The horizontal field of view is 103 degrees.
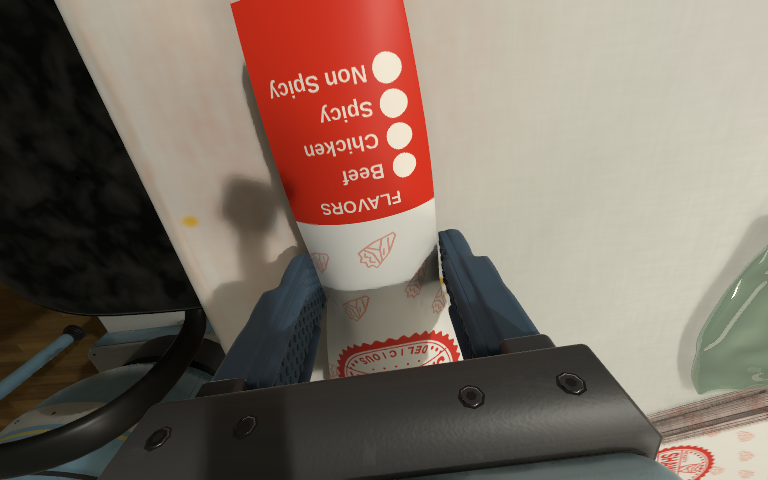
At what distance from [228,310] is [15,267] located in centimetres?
55.2

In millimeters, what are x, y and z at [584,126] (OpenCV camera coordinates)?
(108, -61, 165)

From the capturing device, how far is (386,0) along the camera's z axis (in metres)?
0.09

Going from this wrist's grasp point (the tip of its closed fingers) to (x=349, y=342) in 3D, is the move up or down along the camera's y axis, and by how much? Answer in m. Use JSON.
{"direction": "down", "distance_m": 0.038}

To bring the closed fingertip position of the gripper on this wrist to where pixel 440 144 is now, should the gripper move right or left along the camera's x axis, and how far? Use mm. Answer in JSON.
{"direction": "right", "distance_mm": 33}

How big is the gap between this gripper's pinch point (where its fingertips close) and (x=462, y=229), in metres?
0.07

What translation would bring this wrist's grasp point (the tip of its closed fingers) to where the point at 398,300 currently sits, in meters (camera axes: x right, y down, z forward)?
(0.009, 0.013, -0.019)

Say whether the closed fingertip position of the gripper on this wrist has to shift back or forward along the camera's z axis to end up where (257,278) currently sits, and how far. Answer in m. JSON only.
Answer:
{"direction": "forward", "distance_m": 0.051}

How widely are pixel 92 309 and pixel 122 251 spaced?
0.14 meters

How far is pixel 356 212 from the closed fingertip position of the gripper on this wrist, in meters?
0.05

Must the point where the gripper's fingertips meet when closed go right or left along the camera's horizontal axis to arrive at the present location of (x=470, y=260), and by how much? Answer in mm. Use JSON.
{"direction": "right", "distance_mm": 35}

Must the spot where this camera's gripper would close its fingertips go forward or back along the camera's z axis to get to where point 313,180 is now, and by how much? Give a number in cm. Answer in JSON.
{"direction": "back", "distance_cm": 4.1}

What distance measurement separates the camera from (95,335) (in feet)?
3.75

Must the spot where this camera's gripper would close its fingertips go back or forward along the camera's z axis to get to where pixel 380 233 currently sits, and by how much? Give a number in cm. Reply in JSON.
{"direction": "back", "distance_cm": 3.5}

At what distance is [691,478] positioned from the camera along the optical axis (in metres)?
0.28

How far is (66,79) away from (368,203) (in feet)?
1.66

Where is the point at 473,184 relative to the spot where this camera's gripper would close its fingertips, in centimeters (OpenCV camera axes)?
(5.4, -4.6, 2.5)

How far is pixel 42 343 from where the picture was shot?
1.16 metres

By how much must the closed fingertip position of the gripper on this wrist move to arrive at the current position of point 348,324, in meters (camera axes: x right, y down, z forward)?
(-0.015, 0.027, -0.007)

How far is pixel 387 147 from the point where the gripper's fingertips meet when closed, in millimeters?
65
